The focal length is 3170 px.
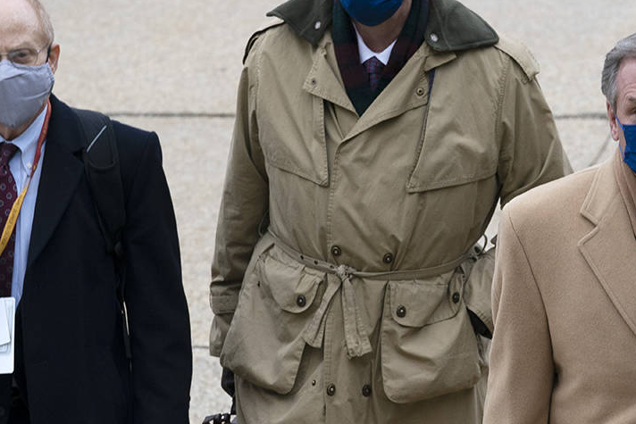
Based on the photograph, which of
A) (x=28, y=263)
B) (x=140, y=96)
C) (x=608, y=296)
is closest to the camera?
(x=608, y=296)

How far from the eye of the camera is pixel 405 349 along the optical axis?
808 centimetres

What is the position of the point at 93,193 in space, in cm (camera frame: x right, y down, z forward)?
(-55, -5, 776)

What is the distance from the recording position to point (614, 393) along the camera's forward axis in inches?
246

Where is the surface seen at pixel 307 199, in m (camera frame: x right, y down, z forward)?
(-0.03, -0.03, 8.17)

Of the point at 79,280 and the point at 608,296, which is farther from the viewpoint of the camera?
the point at 79,280

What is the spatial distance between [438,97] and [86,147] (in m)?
0.95

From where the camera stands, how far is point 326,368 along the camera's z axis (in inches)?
322

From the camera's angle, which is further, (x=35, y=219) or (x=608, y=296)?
(x=35, y=219)

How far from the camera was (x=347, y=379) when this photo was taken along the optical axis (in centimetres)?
816

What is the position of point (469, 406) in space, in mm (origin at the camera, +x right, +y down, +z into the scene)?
(403, 518, 8440)

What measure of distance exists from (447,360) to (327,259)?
420mm

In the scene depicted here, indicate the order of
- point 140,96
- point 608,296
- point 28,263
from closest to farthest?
point 608,296
point 28,263
point 140,96

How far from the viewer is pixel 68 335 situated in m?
7.66

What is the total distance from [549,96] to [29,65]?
1128cm

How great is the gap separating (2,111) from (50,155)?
255 mm

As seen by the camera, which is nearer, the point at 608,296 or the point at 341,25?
the point at 608,296

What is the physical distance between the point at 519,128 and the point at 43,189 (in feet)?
4.52

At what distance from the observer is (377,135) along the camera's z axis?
811 cm

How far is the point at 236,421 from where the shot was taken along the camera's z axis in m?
8.87

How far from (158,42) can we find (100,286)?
1361cm

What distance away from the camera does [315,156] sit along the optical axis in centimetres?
813

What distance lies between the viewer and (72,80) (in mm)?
19970
